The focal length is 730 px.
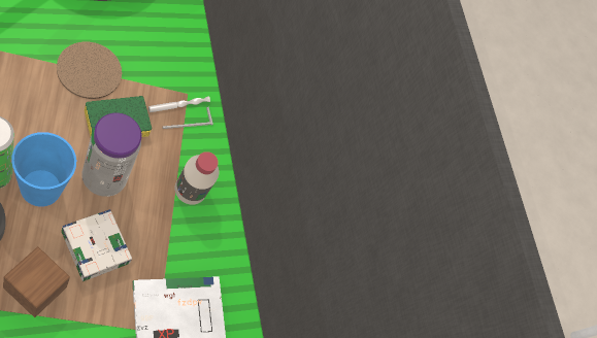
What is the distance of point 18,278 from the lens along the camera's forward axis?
3.044ft

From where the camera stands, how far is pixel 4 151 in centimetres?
92.5

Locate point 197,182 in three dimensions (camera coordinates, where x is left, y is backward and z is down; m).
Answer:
(0.146, -1.056, 0.020)

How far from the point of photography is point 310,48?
53.23 inches

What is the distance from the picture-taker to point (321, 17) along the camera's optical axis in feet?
4.293

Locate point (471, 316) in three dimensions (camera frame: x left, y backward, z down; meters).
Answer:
(-0.220, -0.942, 0.188)

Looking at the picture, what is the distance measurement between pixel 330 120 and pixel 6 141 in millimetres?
567

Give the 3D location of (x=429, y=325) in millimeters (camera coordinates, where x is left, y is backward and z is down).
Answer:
(-182, -1030, 218)

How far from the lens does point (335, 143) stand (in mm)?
1274

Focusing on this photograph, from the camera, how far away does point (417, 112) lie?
1042mm

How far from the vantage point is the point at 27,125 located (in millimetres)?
1078

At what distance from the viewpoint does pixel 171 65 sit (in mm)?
1211

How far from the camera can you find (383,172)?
1.132m
